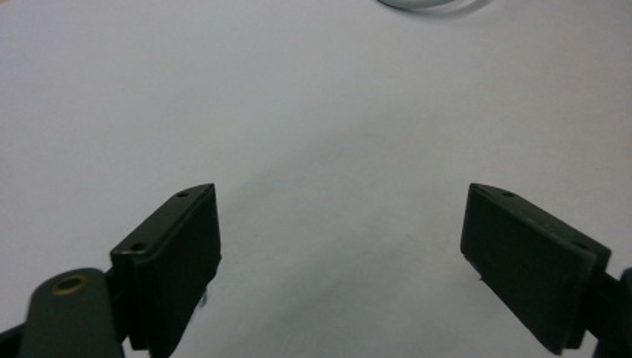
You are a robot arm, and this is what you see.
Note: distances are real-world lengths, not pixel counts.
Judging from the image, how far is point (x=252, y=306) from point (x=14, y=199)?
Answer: about 15.5 centimetres
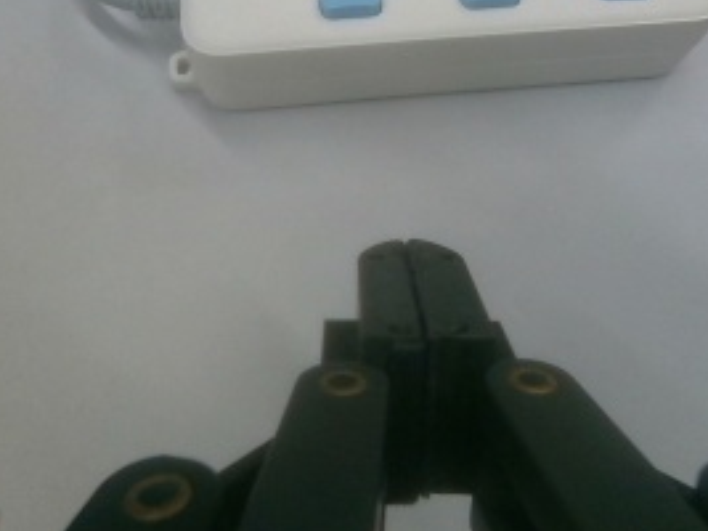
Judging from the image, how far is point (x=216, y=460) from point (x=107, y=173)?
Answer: about 9.4 centimetres
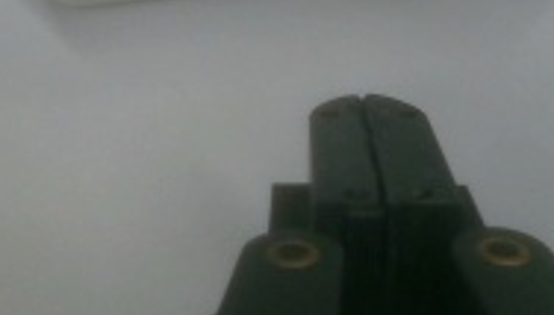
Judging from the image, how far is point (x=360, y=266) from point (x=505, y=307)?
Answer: about 2.1 centimetres
